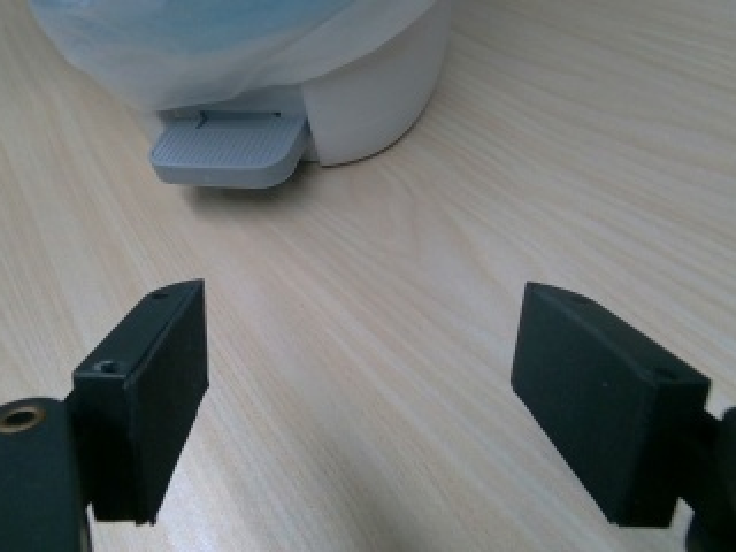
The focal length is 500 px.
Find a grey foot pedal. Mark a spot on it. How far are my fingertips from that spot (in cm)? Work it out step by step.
Where the fingertips would meet: at (351, 304), depth ≈ 11.2 cm
Grey foot pedal: at (221, 150), depth ≈ 21.2 cm
Forward = object depth − fingertip depth = 21.2 − 11.2 = 10.0 cm
Right of the fingertips ≈ -4.7 cm
Down from the fingertips ≈ -6.0 cm
Distance = √(forward² + right² + down²) = √(10.0² + (-4.7)² + (-6.0)²) = 12.6 cm
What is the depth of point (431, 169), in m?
0.23
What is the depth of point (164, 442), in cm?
7.8
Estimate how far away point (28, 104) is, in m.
0.33
